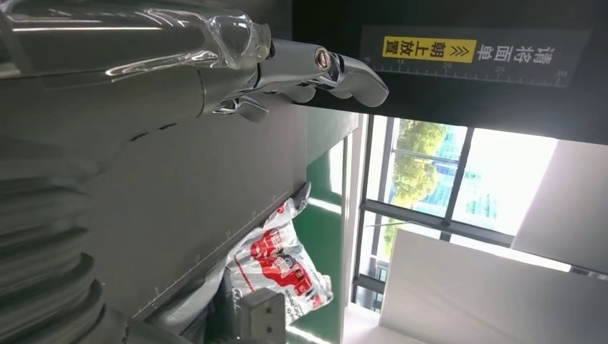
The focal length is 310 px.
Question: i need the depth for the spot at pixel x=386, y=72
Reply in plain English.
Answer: The range from the camera to the spot at pixel x=386, y=72 is 0.353 m.

